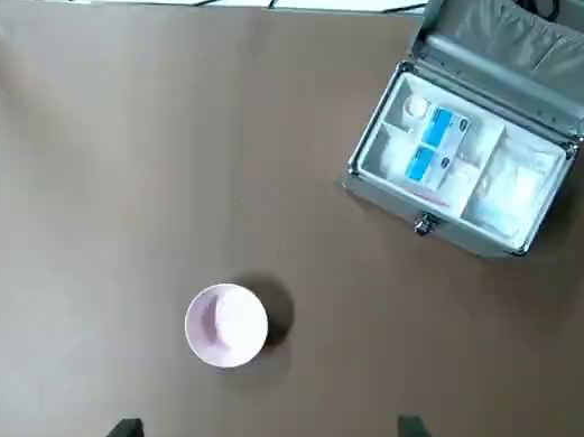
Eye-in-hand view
<question>From the grey hinged case near 478,128, is the pink bowl near 225,317 down or up in the frame?</question>
<answer>down</answer>
<question>Going by the image alone, is the grey hinged case near 478,128 on the right or the left of the pink bowl near 225,317?</question>
<answer>right</answer>
<question>Can you tell me if the pink bowl near 225,317 is narrow enough for a gripper that opens to 20 cm? (Y/N)</question>
<answer>Y</answer>
